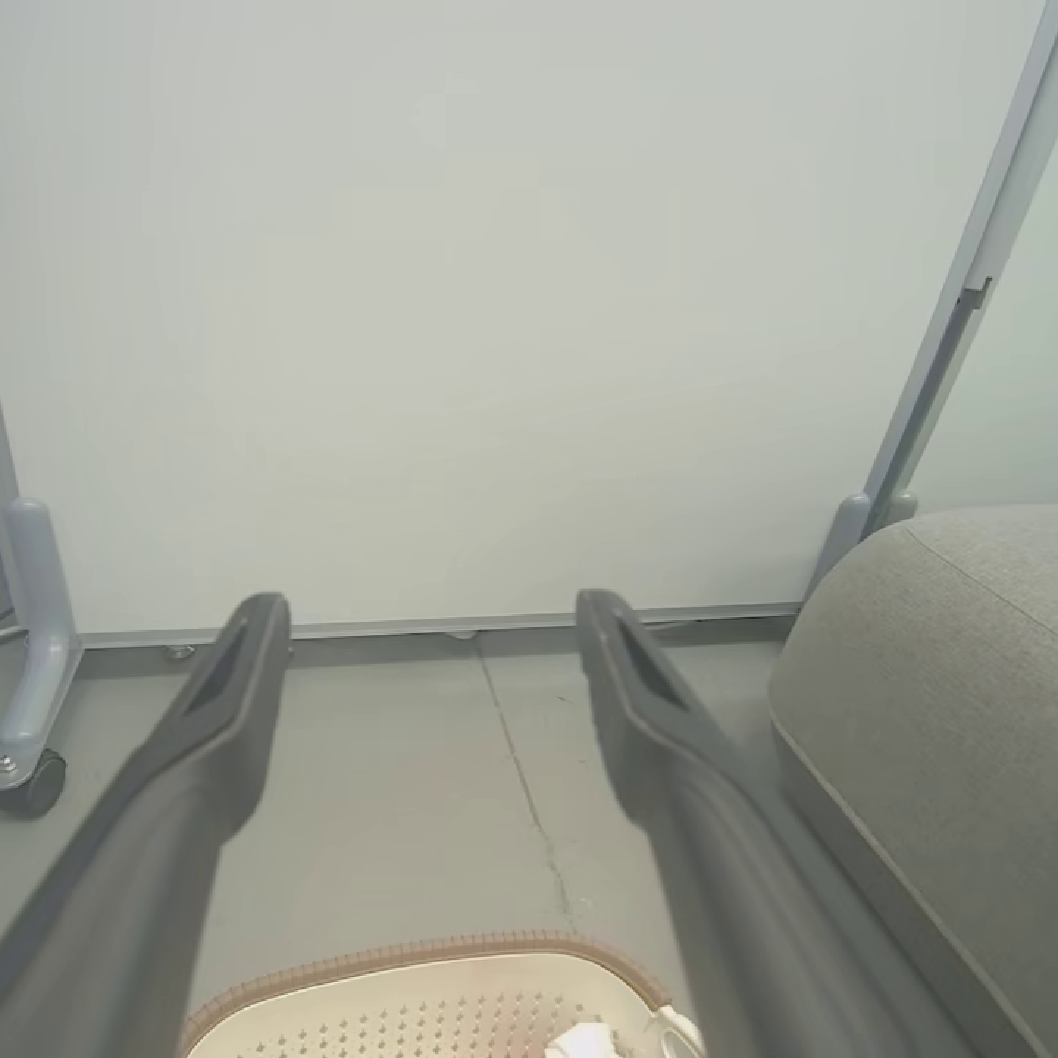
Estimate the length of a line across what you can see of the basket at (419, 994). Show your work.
Actual size ≈ 24.7 cm
Edge pixels: (224, 994), (666, 994)
Apparent size = 666 - 224 = 442 px
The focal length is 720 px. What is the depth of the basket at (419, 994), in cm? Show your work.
Distance from the camera = focal length * actual size / apparent size = 720 * 24.7 / 442 = 40.2 cm
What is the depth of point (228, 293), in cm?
62.0
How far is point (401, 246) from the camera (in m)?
0.631
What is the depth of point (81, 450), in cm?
66.4
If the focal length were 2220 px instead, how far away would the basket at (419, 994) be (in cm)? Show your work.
Distance from the camera = focal length * actual size / apparent size = 2220 * 24.7 / 442 = 124.1 cm
